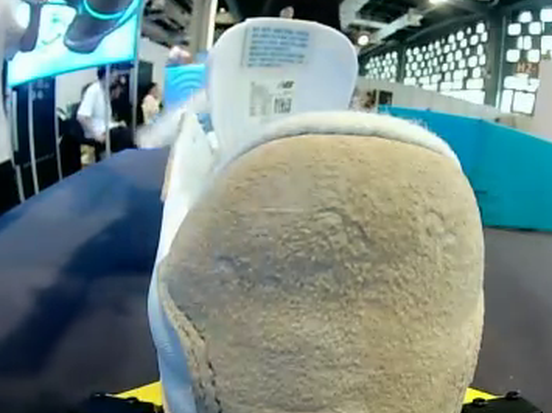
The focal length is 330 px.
If you measured straight from the surface at (x=28, y=256) to the surface at (x=108, y=232) with a ruler, what would you get? Round it.

9cm

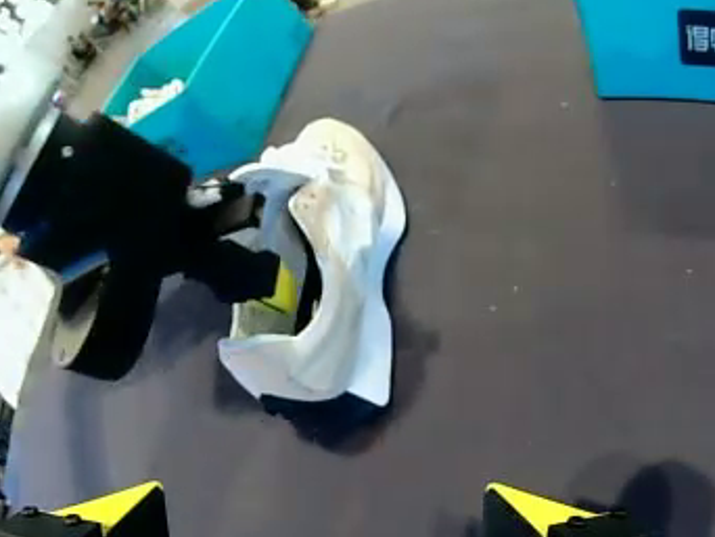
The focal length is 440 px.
If you measured straight from the surface at (x=279, y=316) to the surface at (x=101, y=458) with a ruler, what would you get? Round it.

38cm

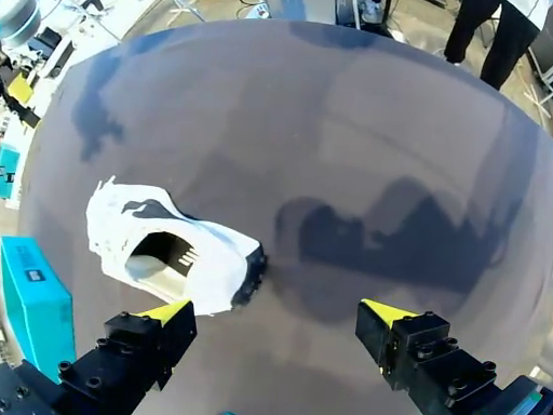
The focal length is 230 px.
If you measured straight from the surface at (x=290, y=25) to the surface at (x=389, y=367) with a ruler, what would you get? Round it.

45cm

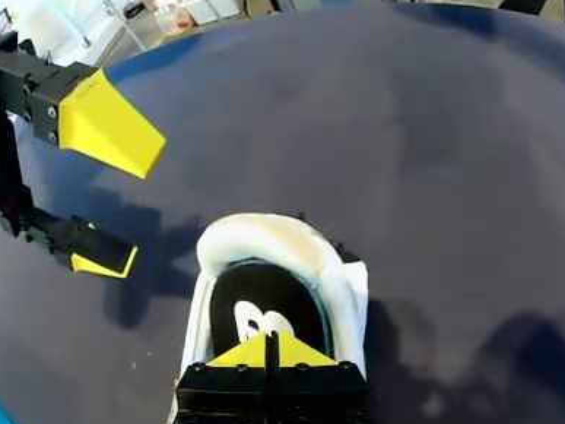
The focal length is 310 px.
If you measured straight from the surface at (x=199, y=344) to the surface at (x=391, y=146) with a ruler, what would you get? Round it.

21cm

